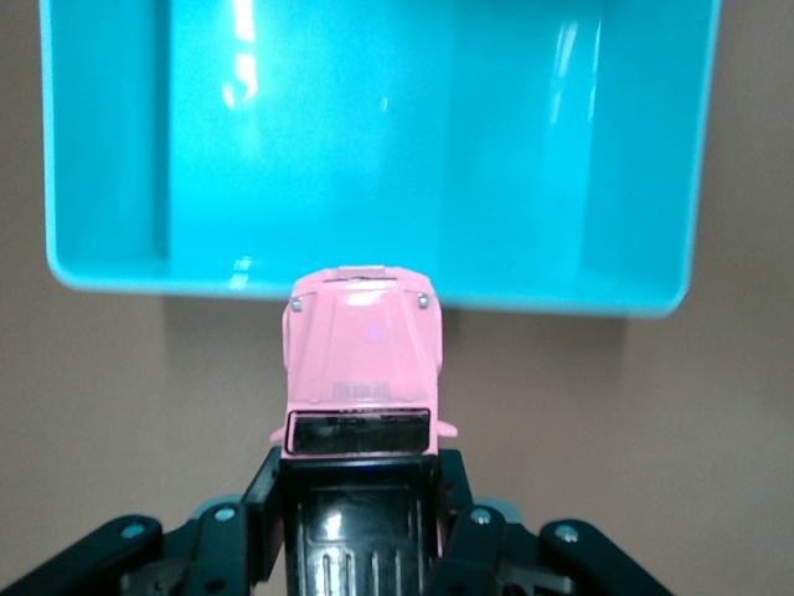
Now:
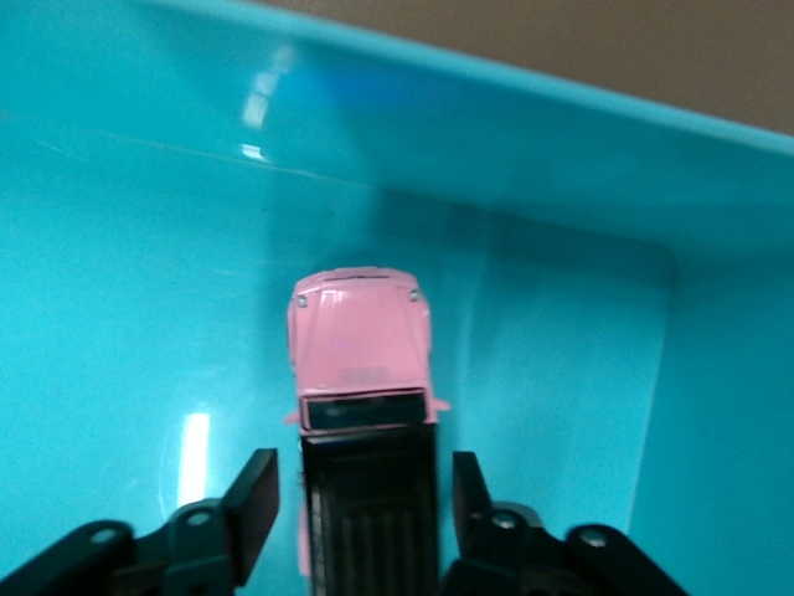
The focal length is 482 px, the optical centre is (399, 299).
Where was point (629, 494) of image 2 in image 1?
[581, 152]
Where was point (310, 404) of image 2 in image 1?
moved
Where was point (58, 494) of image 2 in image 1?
[239, 153]
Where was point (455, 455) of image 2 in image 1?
on the gripper
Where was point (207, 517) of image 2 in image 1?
on the gripper
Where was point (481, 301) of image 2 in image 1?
[478, 24]
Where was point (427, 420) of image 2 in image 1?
moved
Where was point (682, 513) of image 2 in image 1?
[610, 142]
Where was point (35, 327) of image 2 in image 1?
[215, 49]
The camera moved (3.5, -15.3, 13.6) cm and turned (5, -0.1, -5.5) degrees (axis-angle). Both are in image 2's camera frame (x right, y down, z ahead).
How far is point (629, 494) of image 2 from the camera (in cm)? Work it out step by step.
Same point in image 1: (581, 152)
Lens distortion: small
Without the rotation = (581, 152) rotated by (-5, 0.1, 5.5) degrees = (589, 214)
Parallax in y = 214 - 494 = -280 px
Pixels from centre = 214 - 299 = -85 px
Depth = (focal length * move down - pixels from centre * move ahead) / parallax = (482 * (-15.3) - (-85) * 13.6) / (-280) = (-7374.6 - (-1156)) / (-280) = -6218.6 / (-280) = 22.2 cm
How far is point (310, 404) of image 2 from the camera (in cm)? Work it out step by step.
Same point in image 1: it moved, so can't triangulate
Depth: about 14.9 cm
